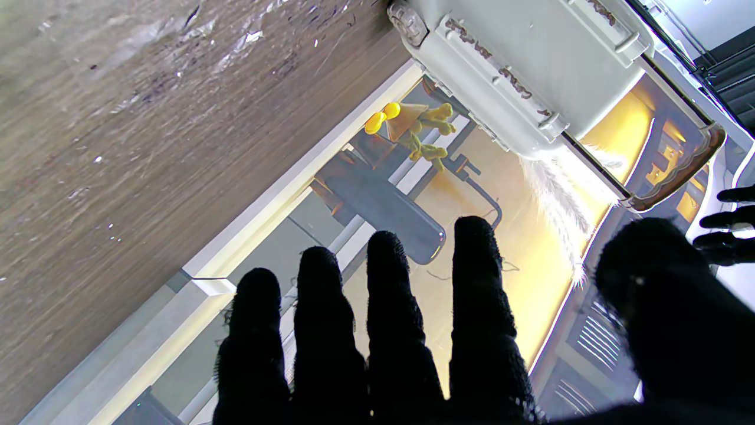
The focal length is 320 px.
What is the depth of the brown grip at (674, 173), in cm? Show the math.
Real size: about 12.8 cm
Endpoints: (635, 211), (722, 128)
Size in the image = sqrt((722 - 635)^2 + (211 - 128)^2) = 120 px
Depth = focal length * real size / size in the image = 320 * 12.8 / 120 = 34.1 cm
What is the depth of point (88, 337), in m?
0.42
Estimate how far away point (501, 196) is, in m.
0.62
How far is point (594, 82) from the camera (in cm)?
29.9
